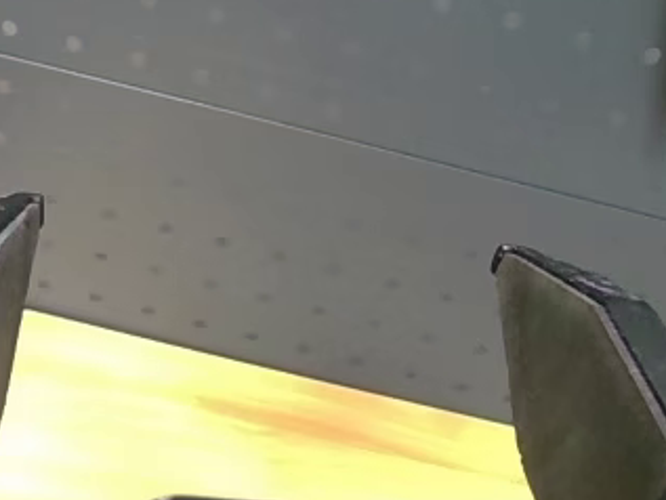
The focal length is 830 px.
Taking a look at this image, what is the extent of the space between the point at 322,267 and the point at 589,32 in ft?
0.423

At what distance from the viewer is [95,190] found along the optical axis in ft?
1.015

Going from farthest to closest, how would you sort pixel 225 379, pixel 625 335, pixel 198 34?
pixel 225 379 → pixel 198 34 → pixel 625 335

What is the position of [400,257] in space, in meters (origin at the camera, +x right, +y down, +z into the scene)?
(0.025, 0.003, 0.329)

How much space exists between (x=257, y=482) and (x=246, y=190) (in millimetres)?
111

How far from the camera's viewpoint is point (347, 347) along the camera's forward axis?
0.358 metres

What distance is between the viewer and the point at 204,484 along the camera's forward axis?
1.022 ft

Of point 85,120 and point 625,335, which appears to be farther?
point 85,120

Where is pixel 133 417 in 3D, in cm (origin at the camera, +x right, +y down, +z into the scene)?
(-8.0, 6.7, 32.7)

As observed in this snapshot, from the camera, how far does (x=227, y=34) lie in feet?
0.894

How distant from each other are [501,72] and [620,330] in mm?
198

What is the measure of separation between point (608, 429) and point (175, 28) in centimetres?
21.5

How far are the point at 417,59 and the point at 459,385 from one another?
0.155 metres

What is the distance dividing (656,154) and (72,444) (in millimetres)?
237

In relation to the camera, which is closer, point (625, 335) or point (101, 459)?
point (625, 335)

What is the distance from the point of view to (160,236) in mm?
323

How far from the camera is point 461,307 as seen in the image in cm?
34.5

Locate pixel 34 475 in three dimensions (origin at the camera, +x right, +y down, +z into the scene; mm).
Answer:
(-110, 83, 297)

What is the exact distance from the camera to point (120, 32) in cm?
27.1

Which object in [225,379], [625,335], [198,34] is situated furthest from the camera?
[225,379]

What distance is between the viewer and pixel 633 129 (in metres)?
0.297

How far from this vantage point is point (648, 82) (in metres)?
0.286

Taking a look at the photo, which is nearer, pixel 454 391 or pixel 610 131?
pixel 610 131
